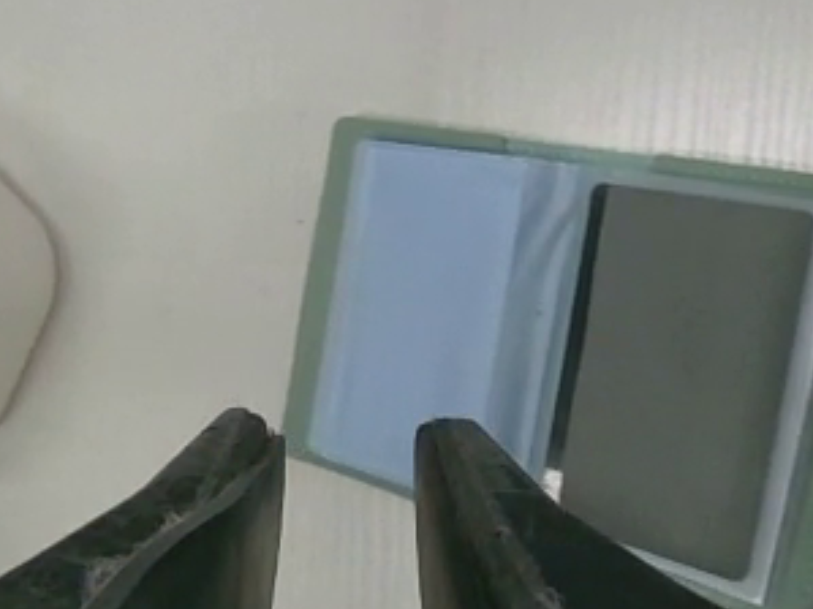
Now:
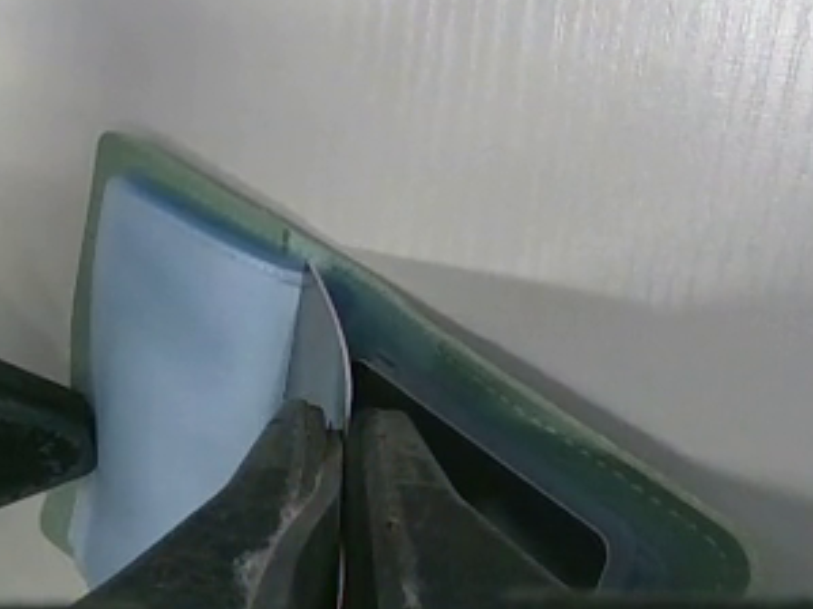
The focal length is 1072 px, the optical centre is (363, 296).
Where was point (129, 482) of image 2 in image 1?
[355, 364]
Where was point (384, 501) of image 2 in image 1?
on the gripper
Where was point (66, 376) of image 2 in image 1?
[273, 313]
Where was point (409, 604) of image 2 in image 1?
on the gripper
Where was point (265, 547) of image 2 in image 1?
on the gripper
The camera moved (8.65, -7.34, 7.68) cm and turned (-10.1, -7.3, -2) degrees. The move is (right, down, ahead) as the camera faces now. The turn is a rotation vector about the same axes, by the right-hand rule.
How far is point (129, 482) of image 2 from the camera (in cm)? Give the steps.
Same point in image 1: (355, 364)
Lens distortion: small
Without the rotation = (355, 364) rotated by (10.1, 7.3, 2) degrees = (494, 176)
Parallax in x = 494 − 129 = 365 px
Pixels from centre = 494 − 363 = 131 px
Depth = (focal length × move right − pixels from centre × move ahead) ÷ parallax = (1072 × 8.65 − 131 × 7.68) ÷ 365 = (9272.8 − 1006.08) ÷ 365 = 8266.72 ÷ 365 = 22.6 cm
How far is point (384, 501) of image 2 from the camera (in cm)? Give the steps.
Same point in image 1: it moves with the camera, so can't triangulate
Depth ≈ 10.4 cm
